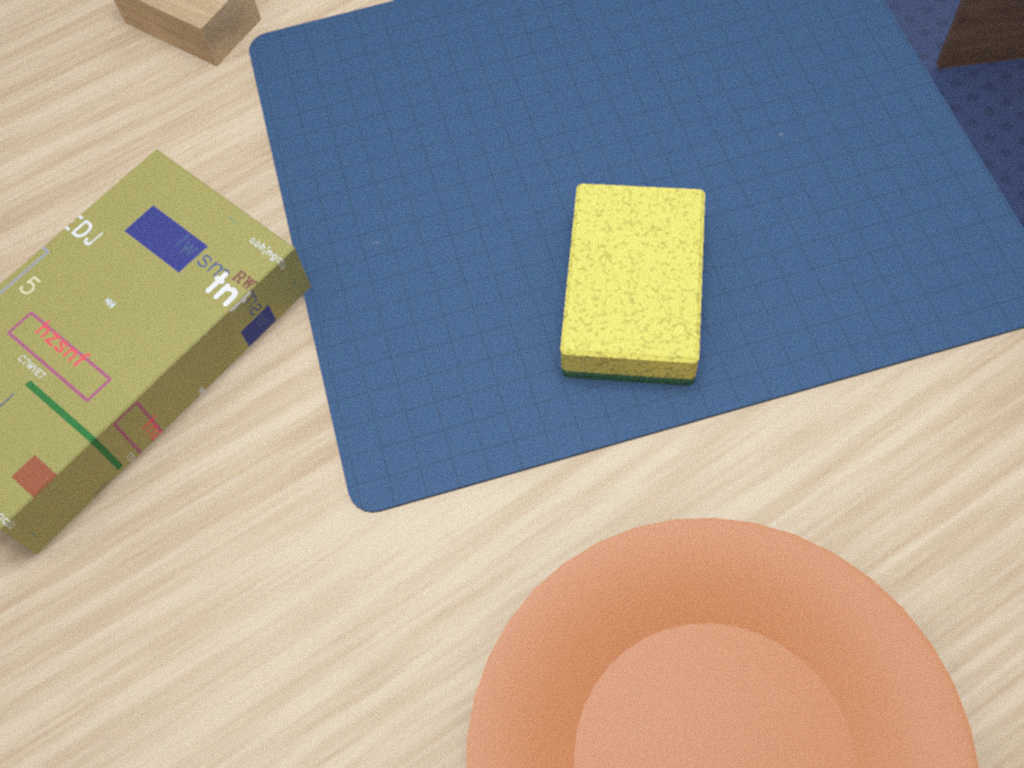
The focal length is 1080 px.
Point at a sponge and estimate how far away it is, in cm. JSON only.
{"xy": [634, 285], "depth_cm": 50.5}
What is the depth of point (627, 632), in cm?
45.4
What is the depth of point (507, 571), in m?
0.476
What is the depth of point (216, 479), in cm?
50.5
